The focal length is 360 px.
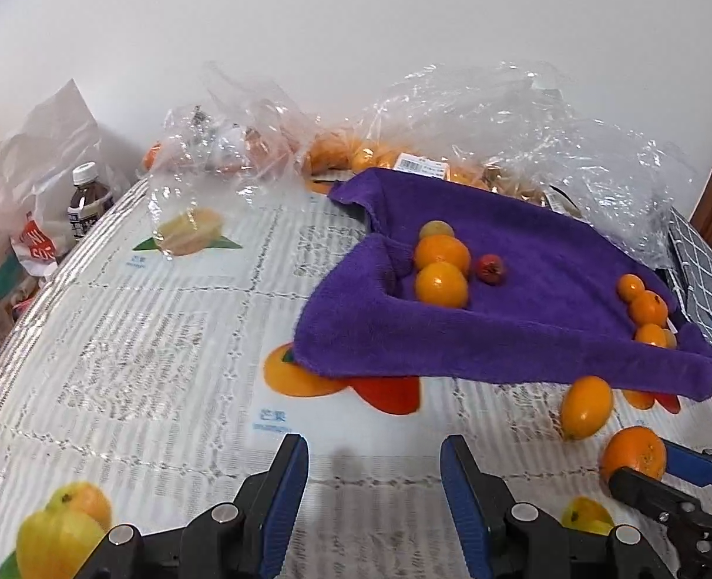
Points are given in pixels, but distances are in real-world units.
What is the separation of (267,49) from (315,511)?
51.4 centimetres

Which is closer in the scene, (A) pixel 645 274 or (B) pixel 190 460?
(B) pixel 190 460

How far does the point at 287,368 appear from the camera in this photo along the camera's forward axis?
17.9 cm

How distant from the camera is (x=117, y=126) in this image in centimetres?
43.7

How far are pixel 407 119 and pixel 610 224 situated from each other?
0.916ft

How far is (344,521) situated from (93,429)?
0.128m

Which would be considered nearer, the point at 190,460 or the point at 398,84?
the point at 190,460

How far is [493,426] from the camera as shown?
0.171 meters

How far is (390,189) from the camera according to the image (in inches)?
13.08

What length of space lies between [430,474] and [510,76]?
0.414m

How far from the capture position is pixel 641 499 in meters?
0.109

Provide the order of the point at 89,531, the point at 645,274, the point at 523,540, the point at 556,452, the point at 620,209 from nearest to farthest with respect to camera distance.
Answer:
the point at 523,540 < the point at 89,531 < the point at 556,452 < the point at 645,274 < the point at 620,209

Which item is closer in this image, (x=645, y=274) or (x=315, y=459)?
(x=315, y=459)

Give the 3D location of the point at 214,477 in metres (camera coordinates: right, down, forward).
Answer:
(-0.061, 0.076, 0.128)

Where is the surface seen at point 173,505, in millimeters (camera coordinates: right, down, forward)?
(-77, 84, 114)

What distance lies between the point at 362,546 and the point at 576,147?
0.480m

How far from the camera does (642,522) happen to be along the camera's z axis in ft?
0.403

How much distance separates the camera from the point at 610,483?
0.130 m

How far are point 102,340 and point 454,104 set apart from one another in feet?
1.462

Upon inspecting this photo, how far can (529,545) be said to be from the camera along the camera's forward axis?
5.5 cm

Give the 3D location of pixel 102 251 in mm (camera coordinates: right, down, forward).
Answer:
(-207, -40, 243)

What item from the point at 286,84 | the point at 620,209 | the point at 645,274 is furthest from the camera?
the point at 286,84

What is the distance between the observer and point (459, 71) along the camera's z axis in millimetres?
378
